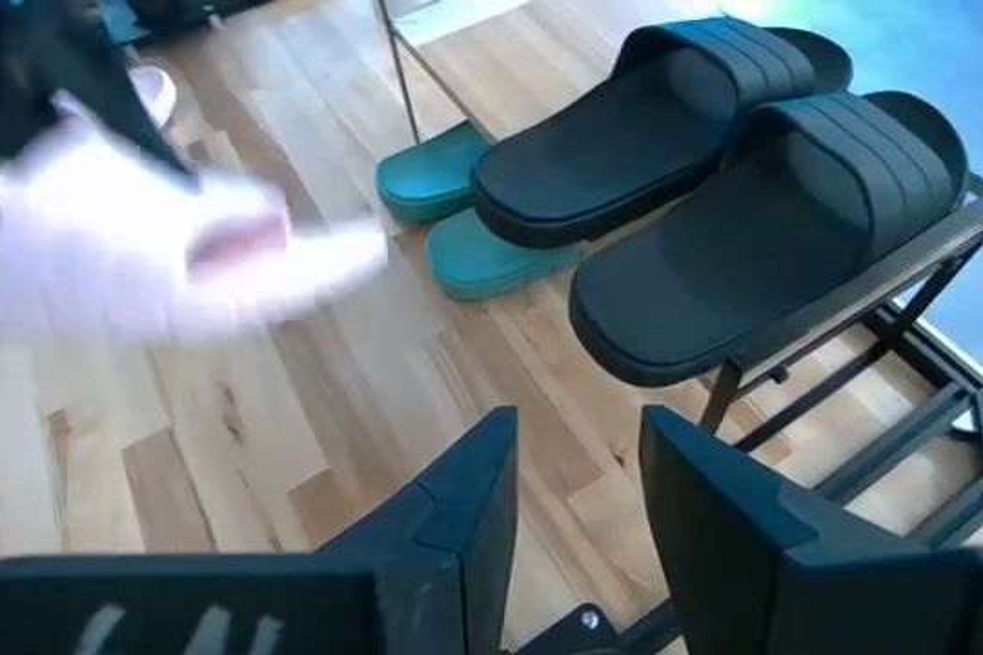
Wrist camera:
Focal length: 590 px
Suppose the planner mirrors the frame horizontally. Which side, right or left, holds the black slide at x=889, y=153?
left
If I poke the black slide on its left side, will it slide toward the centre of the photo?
no
